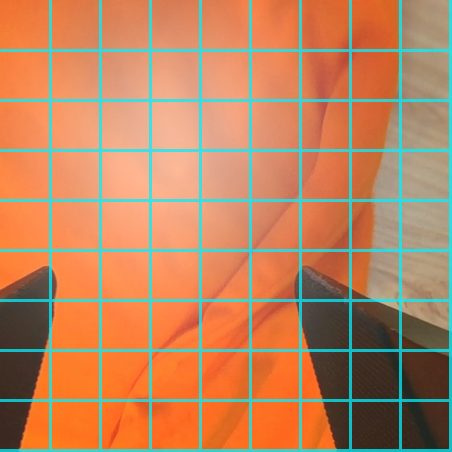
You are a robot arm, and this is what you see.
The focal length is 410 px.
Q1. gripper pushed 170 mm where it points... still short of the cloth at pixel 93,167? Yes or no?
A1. no

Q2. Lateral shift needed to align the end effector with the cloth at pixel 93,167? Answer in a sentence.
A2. Compared with the fingertips, the cloth at pixel 93,167 sits off to the side by 48 mm left.

